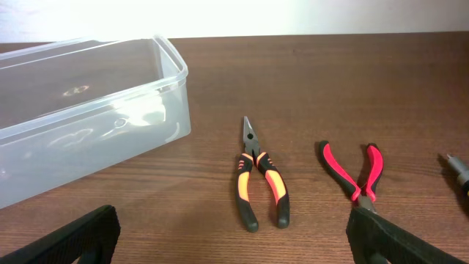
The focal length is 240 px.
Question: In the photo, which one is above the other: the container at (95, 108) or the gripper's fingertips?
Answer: the container at (95, 108)

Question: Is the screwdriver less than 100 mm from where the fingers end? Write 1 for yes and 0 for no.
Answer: 0

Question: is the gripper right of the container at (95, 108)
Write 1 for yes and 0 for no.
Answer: 1

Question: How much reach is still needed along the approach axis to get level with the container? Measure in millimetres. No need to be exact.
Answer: 147 mm

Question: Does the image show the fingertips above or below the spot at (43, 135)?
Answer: below

